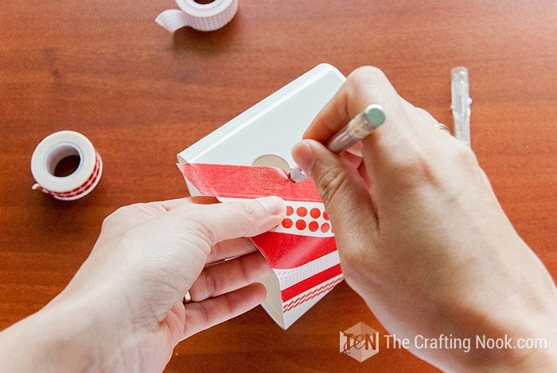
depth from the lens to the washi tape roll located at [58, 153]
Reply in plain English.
The washi tape roll located at [58, 153] sits 19 in from the camera.

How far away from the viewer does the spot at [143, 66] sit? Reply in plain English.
The range from the camera to the spot at [143, 66] is 20 in.

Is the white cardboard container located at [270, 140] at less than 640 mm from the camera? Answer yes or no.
Yes.

